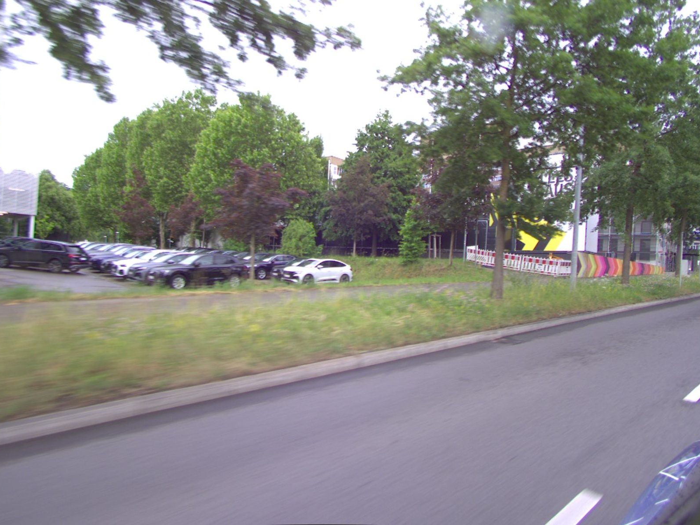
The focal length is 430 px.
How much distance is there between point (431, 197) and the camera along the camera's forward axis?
83.1 feet

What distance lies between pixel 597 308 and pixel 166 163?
153ft

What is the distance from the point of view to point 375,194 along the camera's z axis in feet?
100

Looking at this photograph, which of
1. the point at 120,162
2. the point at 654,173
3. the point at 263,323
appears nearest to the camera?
the point at 263,323

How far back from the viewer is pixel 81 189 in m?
69.5

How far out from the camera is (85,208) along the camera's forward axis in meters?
69.4

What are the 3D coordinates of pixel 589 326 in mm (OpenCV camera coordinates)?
(5421, 1398, 10231)

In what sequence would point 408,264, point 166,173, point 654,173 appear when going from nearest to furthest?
1. point 654,173
2. point 408,264
3. point 166,173

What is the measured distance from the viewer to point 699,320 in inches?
469

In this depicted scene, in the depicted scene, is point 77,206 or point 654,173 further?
point 77,206

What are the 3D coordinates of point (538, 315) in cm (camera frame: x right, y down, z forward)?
(441, 119, 1049)

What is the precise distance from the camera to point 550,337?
28.5 feet

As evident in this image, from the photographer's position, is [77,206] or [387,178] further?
[77,206]

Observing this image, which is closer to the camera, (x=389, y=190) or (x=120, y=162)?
(x=389, y=190)

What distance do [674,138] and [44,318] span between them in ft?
82.7

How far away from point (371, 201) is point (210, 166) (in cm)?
1712

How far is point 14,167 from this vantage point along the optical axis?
1811 inches

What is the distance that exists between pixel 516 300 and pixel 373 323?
5339 millimetres

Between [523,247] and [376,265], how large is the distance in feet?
43.1

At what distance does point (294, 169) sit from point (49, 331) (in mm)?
34837

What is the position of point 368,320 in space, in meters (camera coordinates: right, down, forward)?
(0.34, 1.03, 8.14)

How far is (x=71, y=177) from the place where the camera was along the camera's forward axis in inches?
2782

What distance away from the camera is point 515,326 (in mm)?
9221
